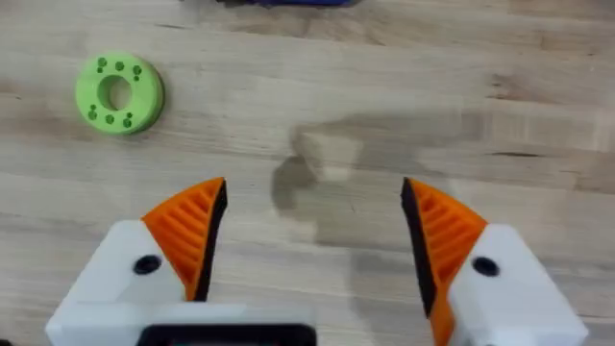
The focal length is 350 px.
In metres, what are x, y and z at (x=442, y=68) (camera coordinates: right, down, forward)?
(0.144, -0.109, 0.386)

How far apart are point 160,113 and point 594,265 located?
1.706 ft

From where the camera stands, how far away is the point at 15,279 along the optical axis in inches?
16.23

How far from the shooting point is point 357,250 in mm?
402

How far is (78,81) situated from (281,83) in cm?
21.6

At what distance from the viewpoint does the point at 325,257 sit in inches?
15.89

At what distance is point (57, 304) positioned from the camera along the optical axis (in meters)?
0.414

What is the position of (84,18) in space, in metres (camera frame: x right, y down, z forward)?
(-0.253, -0.166, 0.389)

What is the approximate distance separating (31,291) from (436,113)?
0.512 metres

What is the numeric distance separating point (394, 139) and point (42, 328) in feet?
1.533

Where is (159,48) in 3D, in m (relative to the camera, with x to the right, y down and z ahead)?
(-0.168, -0.133, 0.390)

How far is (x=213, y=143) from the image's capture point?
397 millimetres

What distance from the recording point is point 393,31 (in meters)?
0.384

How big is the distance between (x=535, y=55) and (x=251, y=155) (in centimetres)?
33.1

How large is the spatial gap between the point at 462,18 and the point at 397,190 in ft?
0.658

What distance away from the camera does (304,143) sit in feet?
1.295

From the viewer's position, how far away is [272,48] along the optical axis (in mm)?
388

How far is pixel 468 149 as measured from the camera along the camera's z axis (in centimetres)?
39.2
